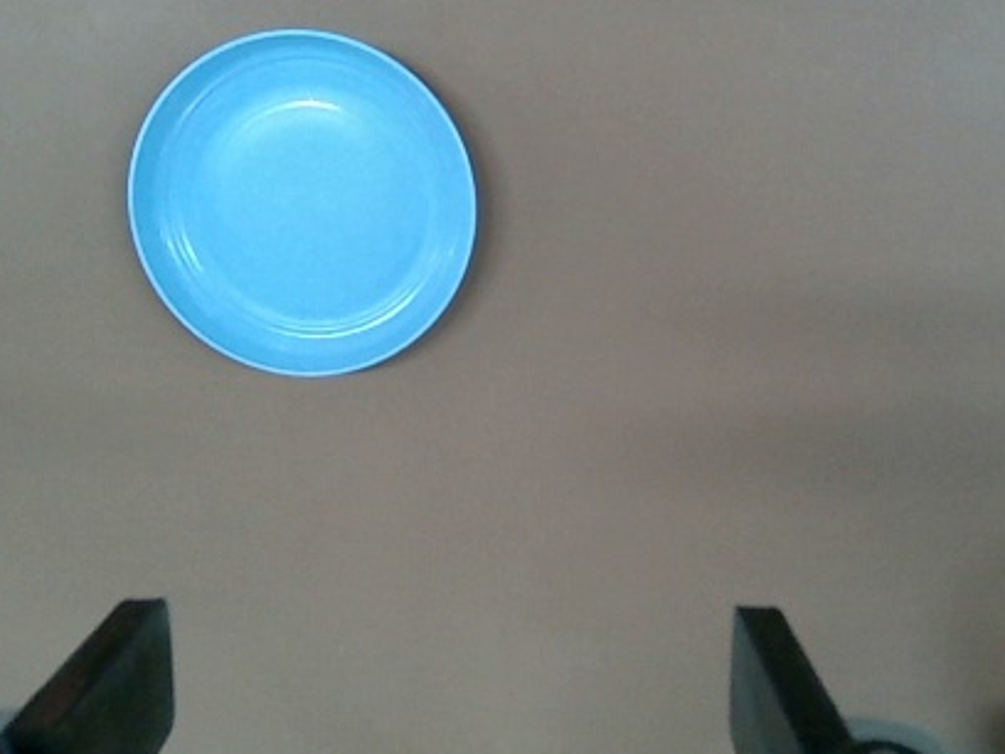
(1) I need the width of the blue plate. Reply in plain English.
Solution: The real-world width of the blue plate is close to 196 mm.
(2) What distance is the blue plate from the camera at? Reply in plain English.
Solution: The blue plate appears at a camera distance of 554 mm.
